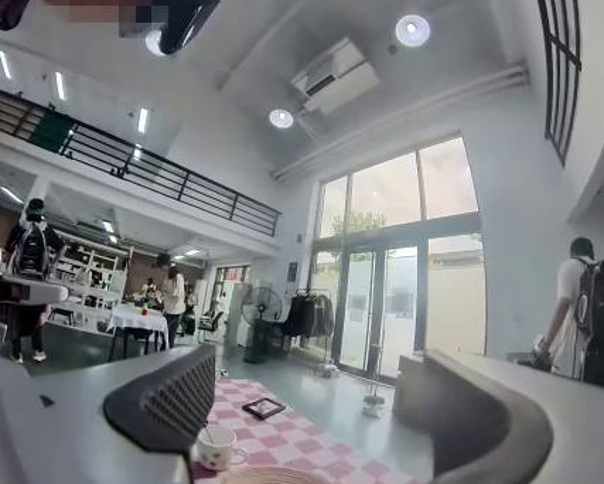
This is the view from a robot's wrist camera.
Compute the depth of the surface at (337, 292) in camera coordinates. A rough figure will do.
416 cm
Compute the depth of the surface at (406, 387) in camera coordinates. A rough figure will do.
201 cm
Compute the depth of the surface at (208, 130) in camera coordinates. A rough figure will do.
498 cm
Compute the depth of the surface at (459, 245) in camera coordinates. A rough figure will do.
275 cm
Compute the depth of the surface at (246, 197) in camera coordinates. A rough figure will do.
531 cm
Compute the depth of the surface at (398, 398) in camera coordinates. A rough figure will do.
202 cm
